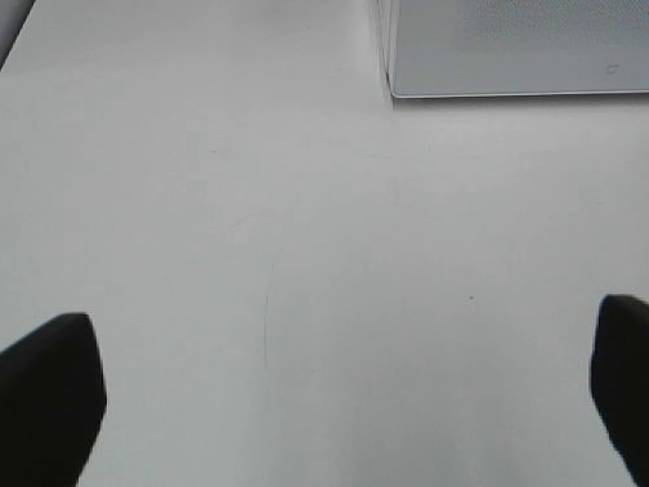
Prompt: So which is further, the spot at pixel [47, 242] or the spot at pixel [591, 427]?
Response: the spot at pixel [47, 242]

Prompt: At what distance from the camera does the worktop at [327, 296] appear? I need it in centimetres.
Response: roughly 42.1 centimetres

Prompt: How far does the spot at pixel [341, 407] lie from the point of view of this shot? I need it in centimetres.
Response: roughly 37.5 centimetres

